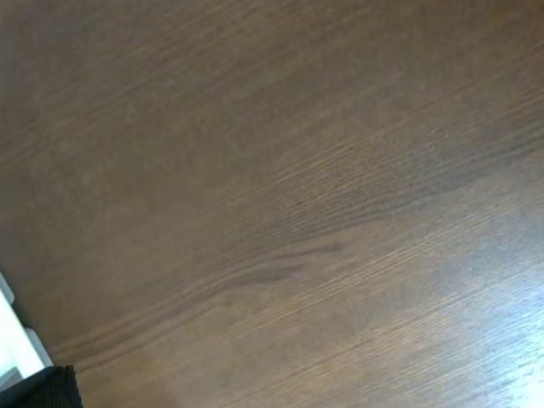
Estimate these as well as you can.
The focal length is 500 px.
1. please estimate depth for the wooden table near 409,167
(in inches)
14.4 inches
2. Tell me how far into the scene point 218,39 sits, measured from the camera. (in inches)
14.8 inches
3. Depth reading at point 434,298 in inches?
14.6 inches
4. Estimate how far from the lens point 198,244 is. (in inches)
15.3 inches
